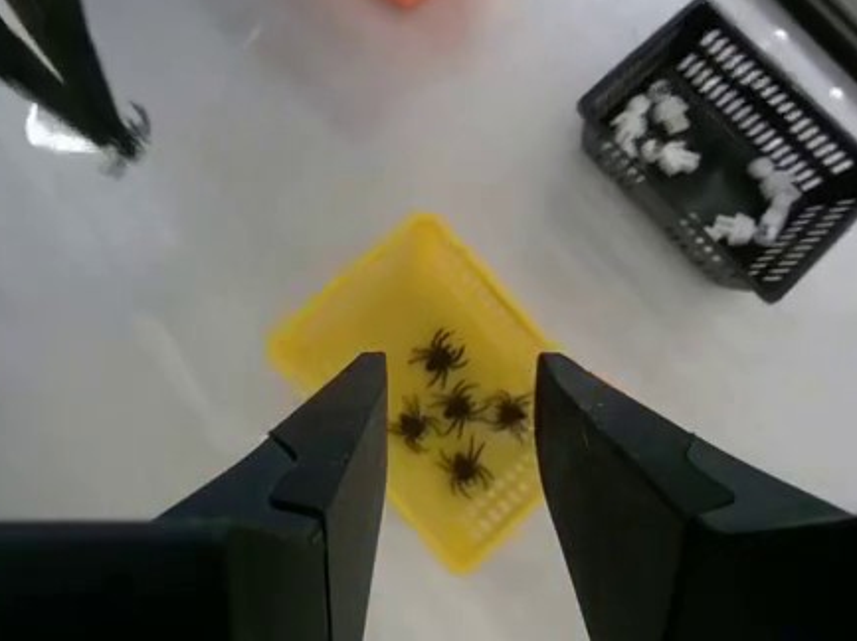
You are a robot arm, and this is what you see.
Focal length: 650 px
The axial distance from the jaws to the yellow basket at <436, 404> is 0.23 meters.
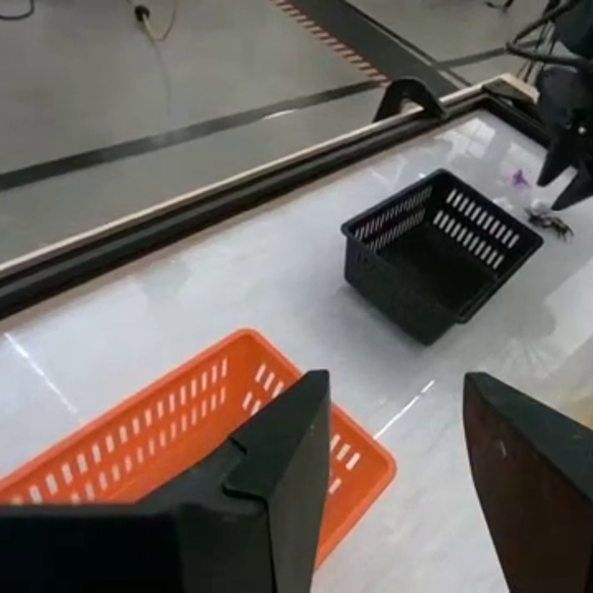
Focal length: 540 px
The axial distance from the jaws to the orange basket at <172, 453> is 0.15 meters.
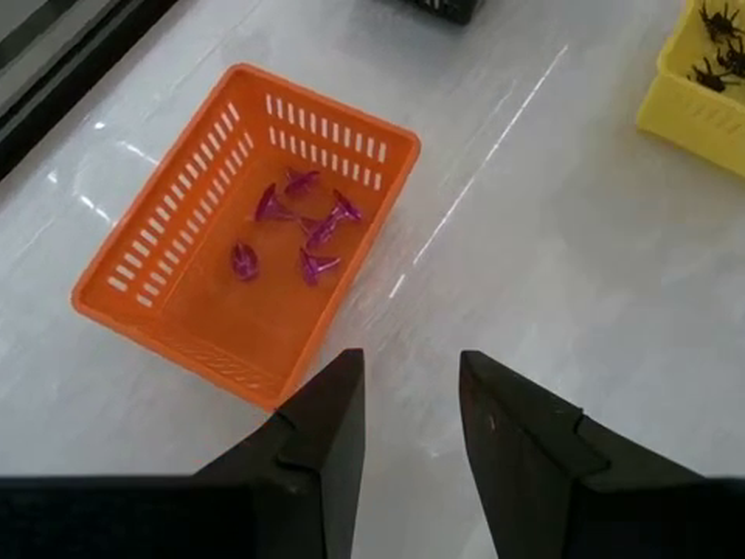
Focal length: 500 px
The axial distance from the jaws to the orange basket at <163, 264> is 0.17 meters.
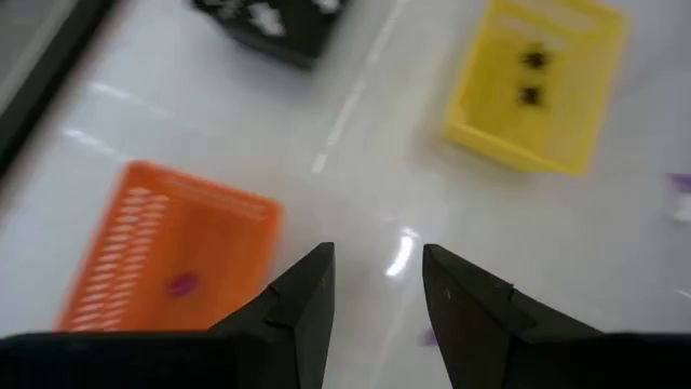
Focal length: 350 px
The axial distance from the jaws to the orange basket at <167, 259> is 0.15 meters.
